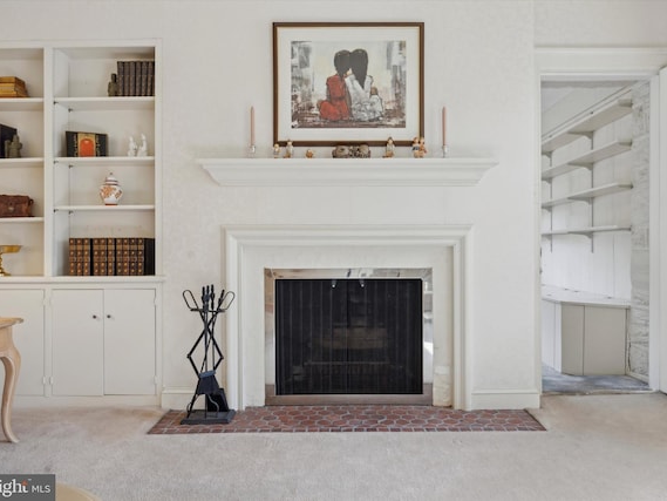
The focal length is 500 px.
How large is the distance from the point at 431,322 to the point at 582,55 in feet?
6.73

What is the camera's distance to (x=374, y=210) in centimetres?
323

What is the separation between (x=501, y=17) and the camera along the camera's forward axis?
3198 mm

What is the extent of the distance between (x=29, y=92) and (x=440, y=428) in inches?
139

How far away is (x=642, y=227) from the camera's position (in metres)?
3.66

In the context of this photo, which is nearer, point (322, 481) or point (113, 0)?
point (322, 481)

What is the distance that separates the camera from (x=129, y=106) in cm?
345

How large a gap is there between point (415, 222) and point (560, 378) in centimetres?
180

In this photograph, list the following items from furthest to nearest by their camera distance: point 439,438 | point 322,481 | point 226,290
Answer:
point 226,290, point 439,438, point 322,481

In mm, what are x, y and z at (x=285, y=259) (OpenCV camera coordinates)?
(-313, 61, 3301)

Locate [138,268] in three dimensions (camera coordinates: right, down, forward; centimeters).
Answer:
(-126, 11, 331)

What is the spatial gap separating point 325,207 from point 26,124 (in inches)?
86.9

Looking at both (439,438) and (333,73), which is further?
(333,73)

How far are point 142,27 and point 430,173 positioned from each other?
208 cm

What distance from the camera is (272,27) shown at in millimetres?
3254

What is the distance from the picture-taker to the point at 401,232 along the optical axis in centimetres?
319

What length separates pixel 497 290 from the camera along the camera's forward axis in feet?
10.5

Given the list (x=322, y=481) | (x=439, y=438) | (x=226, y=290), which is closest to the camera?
(x=322, y=481)

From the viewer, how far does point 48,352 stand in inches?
131

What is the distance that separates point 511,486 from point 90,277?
8.93 ft

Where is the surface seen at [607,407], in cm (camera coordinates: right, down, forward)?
(174, 100, 314)

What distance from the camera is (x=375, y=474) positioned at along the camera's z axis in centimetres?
230

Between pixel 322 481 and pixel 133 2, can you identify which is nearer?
pixel 322 481
